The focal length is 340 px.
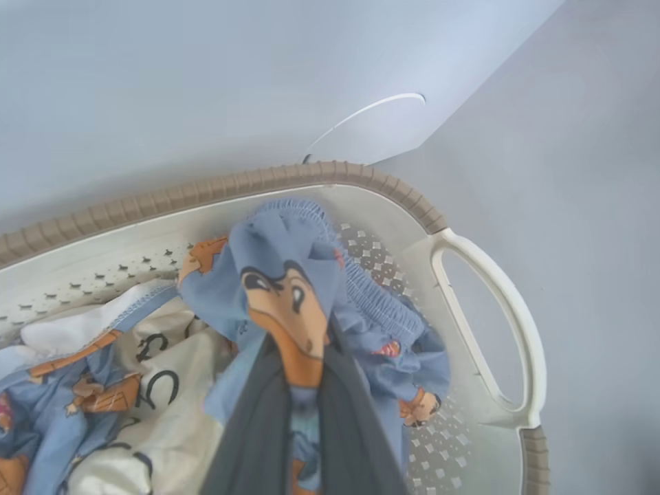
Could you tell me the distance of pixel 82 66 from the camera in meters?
0.089

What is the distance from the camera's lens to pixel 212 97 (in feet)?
0.426

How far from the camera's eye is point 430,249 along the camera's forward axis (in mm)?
197

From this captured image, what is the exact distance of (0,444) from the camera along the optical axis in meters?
0.150

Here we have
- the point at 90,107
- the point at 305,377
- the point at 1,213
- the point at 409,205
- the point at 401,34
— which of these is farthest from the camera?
the point at 409,205

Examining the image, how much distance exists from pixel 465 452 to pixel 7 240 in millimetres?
259

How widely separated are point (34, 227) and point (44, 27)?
3.78 inches

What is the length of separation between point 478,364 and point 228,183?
0.171 metres

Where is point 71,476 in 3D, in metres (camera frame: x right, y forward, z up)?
(-0.122, 0.150, -0.109)

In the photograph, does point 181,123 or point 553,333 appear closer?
point 181,123

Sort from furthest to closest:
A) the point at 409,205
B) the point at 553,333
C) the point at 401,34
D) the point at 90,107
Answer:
the point at 553,333, the point at 409,205, the point at 401,34, the point at 90,107

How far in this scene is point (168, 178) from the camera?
16.9 centimetres

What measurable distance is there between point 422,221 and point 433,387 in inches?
3.90

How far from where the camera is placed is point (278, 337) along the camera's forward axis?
7.5cm

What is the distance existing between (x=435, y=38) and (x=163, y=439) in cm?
25.2

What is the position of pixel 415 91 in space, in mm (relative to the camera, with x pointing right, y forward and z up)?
(58, 226, 106)

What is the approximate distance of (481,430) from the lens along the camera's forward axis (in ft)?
0.640

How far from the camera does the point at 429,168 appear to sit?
15.00 inches

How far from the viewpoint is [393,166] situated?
36.6cm

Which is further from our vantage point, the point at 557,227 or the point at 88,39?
the point at 557,227

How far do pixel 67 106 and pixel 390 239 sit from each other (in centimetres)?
17.1

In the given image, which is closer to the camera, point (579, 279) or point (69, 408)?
point (69, 408)

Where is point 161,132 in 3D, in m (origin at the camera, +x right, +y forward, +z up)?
(-0.069, 0.133, 0.048)
